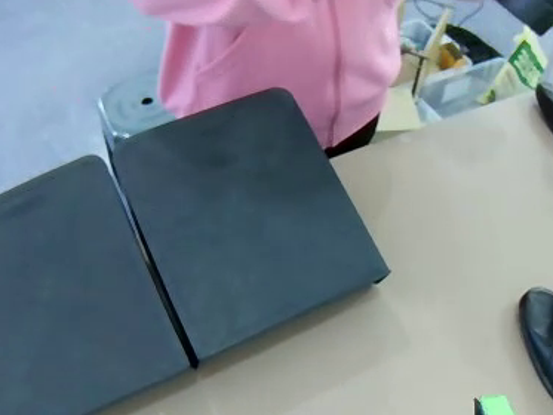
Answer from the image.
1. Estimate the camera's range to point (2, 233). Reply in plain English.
Point (2, 233) is at a depth of 51 cm.
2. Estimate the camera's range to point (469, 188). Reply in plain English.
Point (469, 188) is at a depth of 68 cm.
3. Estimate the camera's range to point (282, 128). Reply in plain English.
Point (282, 128) is at a depth of 59 cm.
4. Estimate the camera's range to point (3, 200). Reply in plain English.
Point (3, 200) is at a depth of 53 cm.
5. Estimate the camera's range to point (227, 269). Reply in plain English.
Point (227, 269) is at a depth of 52 cm.
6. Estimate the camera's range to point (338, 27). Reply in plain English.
Point (338, 27) is at a depth of 68 cm.
